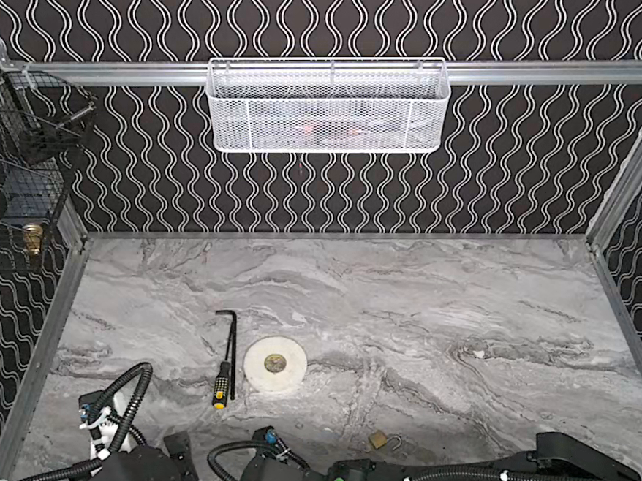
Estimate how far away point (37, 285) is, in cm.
111.9
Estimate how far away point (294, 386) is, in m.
0.98
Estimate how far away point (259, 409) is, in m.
0.96
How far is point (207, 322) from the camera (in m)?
1.08
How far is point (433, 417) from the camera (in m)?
0.95
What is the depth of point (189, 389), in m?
0.99
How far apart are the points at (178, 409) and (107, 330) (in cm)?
23.4
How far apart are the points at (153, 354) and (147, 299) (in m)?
0.14
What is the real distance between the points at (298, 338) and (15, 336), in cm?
53.2
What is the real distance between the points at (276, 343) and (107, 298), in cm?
37.0
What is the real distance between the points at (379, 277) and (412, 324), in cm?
13.2
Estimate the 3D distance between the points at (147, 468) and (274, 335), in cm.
56.2
